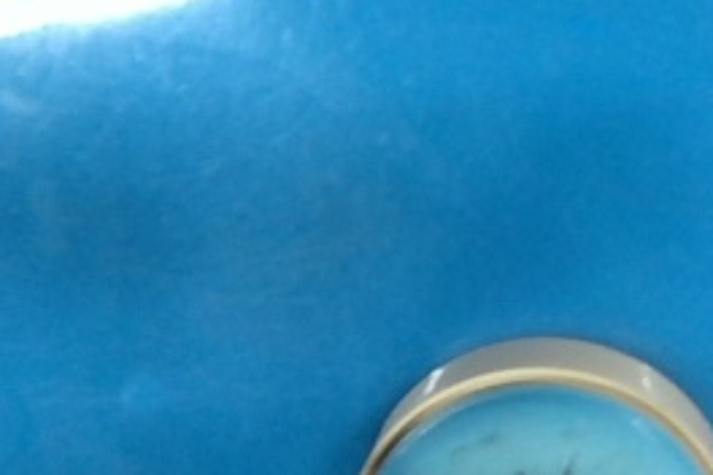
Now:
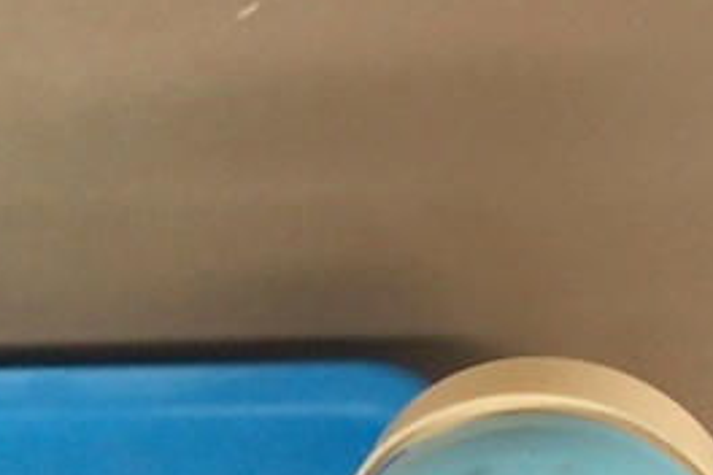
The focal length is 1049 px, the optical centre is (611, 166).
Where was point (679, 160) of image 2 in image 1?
out of view
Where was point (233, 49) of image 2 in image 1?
out of view
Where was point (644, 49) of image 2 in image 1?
out of view
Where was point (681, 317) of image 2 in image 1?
out of view
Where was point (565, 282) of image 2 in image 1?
out of view
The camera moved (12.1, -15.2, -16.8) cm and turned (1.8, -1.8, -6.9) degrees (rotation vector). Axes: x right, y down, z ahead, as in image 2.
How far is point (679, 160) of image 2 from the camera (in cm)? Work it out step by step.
Match in image 1: out of view, so can't triangulate
Depth: about 31.0 cm
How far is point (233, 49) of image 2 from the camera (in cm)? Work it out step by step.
Match in image 1: out of view, so can't triangulate
Depth: about 31.5 cm
